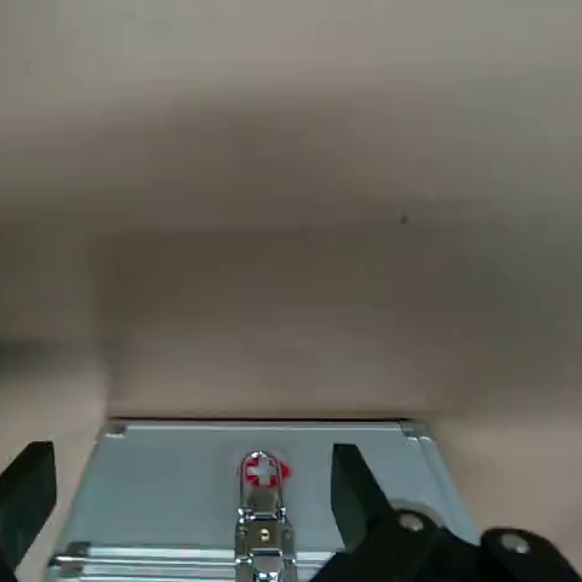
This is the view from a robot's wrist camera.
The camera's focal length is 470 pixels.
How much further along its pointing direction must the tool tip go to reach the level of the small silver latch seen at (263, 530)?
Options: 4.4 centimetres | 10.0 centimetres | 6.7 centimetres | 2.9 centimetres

10.0 centimetres

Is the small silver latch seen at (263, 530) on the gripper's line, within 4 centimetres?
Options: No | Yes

No

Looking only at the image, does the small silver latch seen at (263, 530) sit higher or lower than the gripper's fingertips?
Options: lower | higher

lower

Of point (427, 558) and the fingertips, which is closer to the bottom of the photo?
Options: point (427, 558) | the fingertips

point (427, 558)

